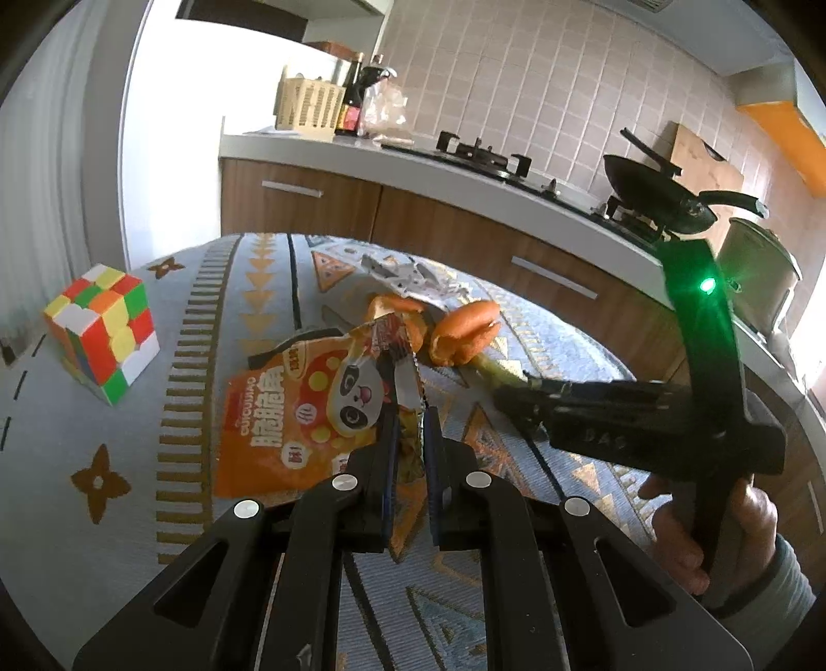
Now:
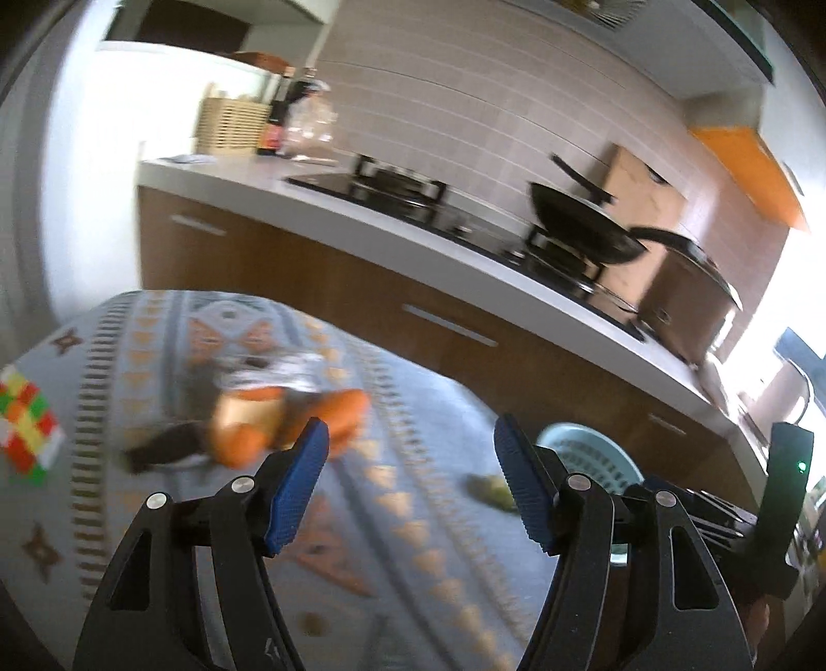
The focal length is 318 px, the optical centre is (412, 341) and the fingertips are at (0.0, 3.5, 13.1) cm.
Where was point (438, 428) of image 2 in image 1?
[568, 357]
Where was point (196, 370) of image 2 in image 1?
[325, 290]
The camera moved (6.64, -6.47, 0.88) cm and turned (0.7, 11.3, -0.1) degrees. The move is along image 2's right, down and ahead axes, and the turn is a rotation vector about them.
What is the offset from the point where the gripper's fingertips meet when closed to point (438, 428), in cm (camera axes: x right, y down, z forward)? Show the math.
Same point in image 1: (568, 357)
Lens distortion: small
Without the rotation = (568, 357) rotated by (-0.7, -11.3, 0.1) degrees = (496, 360)
Parallax in y = 360 − 428 = -68 px
Pixels from centre = 360 − 341 = 19 px
Depth = (focal length × move down − pixels from centre × move ahead) ÷ parallax = (318 × (-6.47) − 19 × 0.88) ÷ (-68) = (-2057.46 − 16.72) ÷ (-68) = -2074.18 ÷ (-68) = 30.5 cm
Right of the camera ≈ 2.6 cm
Down from the camera ≈ 8.6 cm
Offset = (right, down, depth) − fingertips = (2.6, 8.6, 30.5) − (0.0, 3.5, 13.1) = (2.6, 5.1, 17.4) cm
Between the fingers? no
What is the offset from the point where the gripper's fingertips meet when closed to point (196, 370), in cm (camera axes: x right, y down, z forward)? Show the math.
Same point in image 1: (325, 290)
Lens distortion: too large to triangulate
Depth by eye ≈ 22.8 cm
Right of the camera ≈ -18.6 cm
Down from the camera ≈ 2.5 cm
Offset = (right, down, depth) − fingertips = (-18.6, 2.5, 22.8) − (0.0, 3.5, 13.1) = (-18.6, -1.0, 9.7) cm
Between the fingers? no
